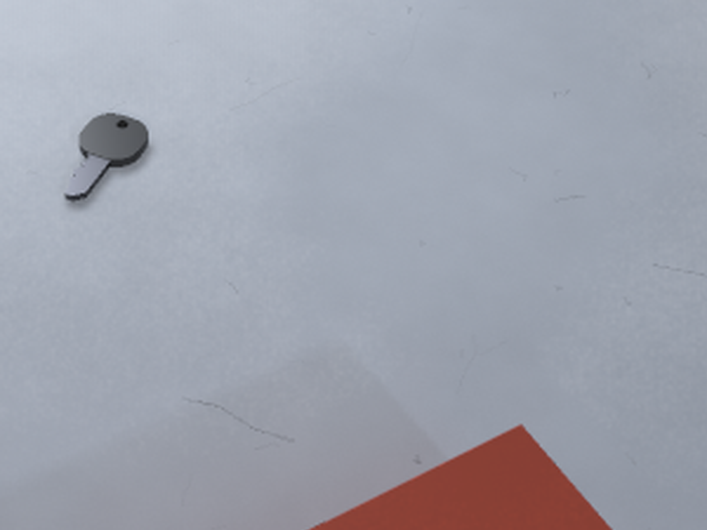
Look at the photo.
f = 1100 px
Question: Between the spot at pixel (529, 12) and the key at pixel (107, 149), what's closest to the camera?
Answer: The key at pixel (107, 149).

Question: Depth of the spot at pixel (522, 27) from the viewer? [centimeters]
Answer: 41.4cm.

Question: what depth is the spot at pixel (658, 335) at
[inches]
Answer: 12.6in.

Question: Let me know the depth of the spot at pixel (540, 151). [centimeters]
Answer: 36.8cm.

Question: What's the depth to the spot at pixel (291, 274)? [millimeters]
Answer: 321mm.

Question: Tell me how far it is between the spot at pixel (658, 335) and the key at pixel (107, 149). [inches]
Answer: 6.9in.

